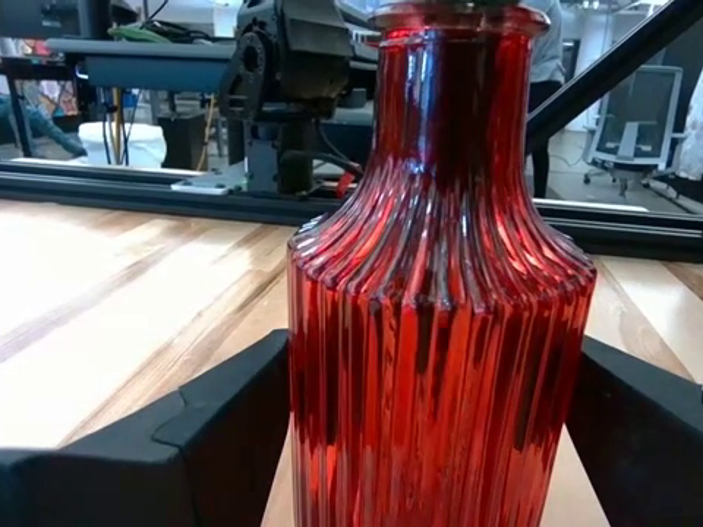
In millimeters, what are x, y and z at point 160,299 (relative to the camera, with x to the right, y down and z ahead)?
(-102, 19, 261)

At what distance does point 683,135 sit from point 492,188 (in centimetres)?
414.6

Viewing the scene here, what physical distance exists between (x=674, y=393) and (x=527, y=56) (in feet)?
0.189

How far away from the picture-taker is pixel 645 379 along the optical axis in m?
0.075

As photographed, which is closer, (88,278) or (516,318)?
(516,318)

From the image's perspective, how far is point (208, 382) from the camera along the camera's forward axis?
0.259 feet

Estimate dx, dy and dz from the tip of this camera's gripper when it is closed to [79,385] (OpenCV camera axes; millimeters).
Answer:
(-122, 27, 81)

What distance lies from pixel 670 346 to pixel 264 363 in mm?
221

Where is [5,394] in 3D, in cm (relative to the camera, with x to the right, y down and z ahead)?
(-12.9, 4.9, 18.3)

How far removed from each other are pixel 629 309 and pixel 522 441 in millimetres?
222

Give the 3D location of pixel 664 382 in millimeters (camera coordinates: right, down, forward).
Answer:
(51, 20, 74)

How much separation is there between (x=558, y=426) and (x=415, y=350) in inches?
1.40

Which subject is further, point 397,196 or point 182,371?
point 182,371

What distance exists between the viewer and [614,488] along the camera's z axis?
0.255 ft

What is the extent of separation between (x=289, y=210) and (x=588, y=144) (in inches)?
142.33

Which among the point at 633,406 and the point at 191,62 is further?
the point at 191,62

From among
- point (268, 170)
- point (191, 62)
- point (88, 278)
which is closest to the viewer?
point (88, 278)

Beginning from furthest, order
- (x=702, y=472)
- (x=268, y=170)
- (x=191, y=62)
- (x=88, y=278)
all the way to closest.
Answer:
(x=191, y=62)
(x=268, y=170)
(x=88, y=278)
(x=702, y=472)

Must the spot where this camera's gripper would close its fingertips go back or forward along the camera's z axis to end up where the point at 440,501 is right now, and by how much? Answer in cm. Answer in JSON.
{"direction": "back", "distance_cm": 2.8}

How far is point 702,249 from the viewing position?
0.334m

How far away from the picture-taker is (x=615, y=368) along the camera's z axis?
8.0 centimetres

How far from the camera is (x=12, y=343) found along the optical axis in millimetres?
217

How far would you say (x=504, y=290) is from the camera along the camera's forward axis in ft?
0.231

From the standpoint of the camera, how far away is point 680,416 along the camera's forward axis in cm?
6.3

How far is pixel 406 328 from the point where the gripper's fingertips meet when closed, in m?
0.040

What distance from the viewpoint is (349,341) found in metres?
0.076

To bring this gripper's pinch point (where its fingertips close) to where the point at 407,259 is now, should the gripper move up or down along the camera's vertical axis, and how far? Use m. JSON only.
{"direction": "up", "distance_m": 0.021}
